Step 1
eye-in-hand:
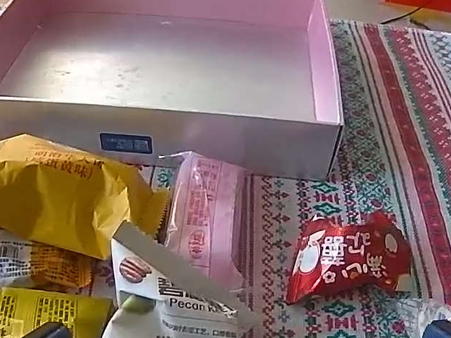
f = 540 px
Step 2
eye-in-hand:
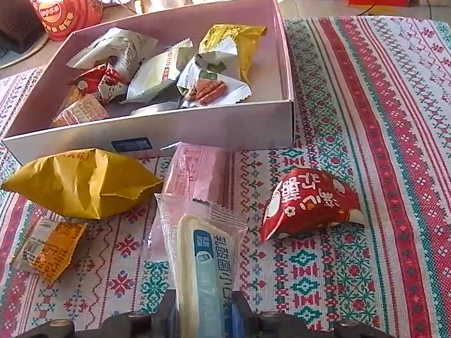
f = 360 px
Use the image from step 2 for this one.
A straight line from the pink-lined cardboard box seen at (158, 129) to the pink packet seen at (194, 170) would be two inches long.
